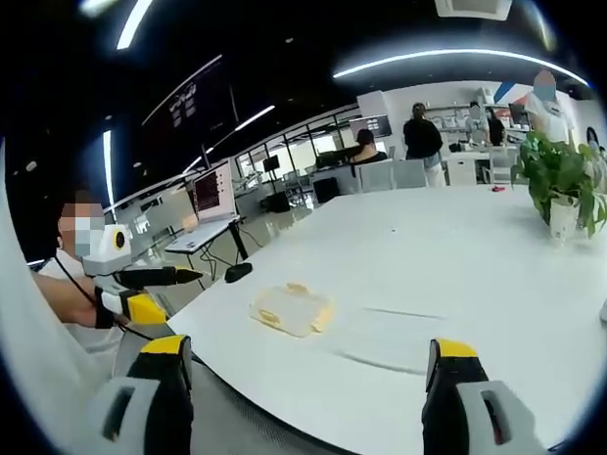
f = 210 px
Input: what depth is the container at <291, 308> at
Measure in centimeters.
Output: 40.9 centimetres
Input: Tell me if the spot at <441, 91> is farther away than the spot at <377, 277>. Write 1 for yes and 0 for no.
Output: 1
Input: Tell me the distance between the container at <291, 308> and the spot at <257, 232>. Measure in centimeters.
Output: 386.3 centimetres
